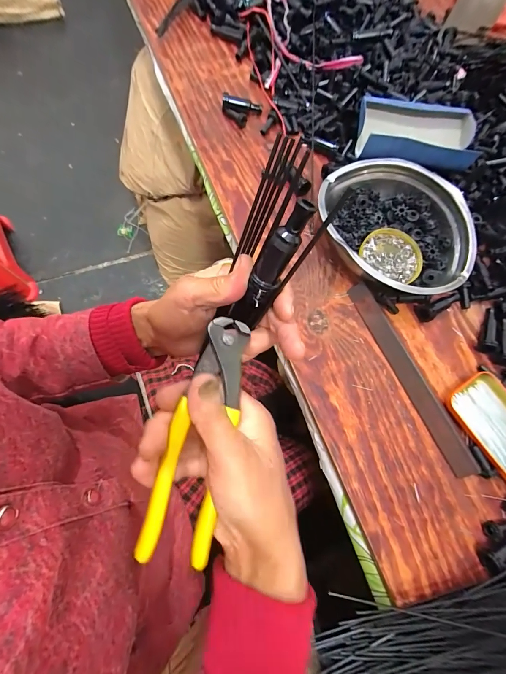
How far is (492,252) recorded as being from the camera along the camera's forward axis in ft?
1.524

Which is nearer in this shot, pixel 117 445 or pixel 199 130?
pixel 117 445

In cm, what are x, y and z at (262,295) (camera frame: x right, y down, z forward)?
(0.7, -2.9, 22.3)

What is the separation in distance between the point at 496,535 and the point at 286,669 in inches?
12.28

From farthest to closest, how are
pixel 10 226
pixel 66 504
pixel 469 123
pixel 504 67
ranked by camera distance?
pixel 10 226
pixel 504 67
pixel 469 123
pixel 66 504

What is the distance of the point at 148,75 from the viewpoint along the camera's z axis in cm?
80.9

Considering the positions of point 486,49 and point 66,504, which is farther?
point 486,49

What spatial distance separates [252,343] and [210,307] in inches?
1.67

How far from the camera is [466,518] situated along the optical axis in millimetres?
369

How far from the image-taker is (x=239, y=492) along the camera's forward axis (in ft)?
0.610

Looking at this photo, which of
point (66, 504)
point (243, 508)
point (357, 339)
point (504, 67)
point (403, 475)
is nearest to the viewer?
point (243, 508)

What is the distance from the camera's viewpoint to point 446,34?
61.8 centimetres

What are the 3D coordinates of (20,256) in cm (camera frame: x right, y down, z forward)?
(-93.5, -32.4, 128.5)

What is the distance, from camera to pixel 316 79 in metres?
0.550

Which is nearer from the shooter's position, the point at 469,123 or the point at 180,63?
the point at 469,123

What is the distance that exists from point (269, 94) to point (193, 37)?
8.28 inches

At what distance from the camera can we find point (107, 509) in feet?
0.841

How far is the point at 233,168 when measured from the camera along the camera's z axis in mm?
499

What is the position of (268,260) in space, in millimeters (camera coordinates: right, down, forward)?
(11, -52, 216)

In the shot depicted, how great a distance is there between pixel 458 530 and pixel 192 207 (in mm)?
915

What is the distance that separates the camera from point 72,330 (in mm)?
293

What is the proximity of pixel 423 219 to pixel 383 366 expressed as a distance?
227 millimetres

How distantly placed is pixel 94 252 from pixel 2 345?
1.174 metres
